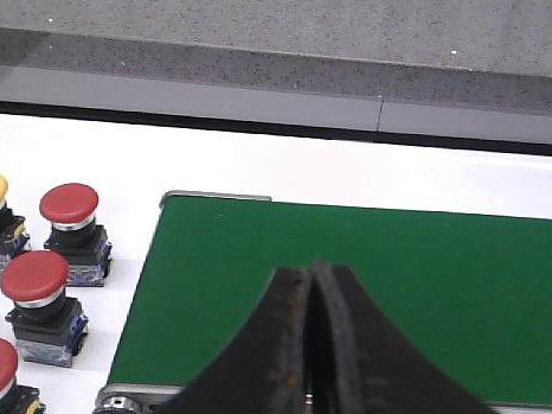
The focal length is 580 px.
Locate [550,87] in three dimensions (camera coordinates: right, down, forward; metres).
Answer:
(0.262, -0.114, 0.539)

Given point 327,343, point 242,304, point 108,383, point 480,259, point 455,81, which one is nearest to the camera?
point 327,343

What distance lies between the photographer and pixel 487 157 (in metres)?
0.592

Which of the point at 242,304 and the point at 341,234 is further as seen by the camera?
the point at 341,234

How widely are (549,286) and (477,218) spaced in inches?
2.71

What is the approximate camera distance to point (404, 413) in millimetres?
68

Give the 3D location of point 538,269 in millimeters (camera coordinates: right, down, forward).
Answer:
(175, 42, 383)

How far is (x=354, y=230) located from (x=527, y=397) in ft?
0.487

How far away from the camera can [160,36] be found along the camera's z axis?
551 mm

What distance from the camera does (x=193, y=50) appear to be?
546 mm

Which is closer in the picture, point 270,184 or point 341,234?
point 341,234

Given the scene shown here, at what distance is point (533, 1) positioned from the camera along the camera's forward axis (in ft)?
2.196

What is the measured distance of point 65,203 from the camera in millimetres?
406

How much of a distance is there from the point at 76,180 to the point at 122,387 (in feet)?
0.899

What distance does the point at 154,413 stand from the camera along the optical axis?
0.068 m

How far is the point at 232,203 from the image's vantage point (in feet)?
1.380

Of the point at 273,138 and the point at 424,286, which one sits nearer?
the point at 424,286

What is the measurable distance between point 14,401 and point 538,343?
29.8cm

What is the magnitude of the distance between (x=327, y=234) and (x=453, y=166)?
23.4cm

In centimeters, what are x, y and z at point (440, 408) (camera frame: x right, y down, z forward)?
(1.9, 2.3, 6.9)

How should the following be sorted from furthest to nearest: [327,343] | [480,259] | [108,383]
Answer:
[480,259]
[108,383]
[327,343]

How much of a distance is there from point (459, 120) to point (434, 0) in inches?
6.57

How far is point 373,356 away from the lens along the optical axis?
0.270 ft
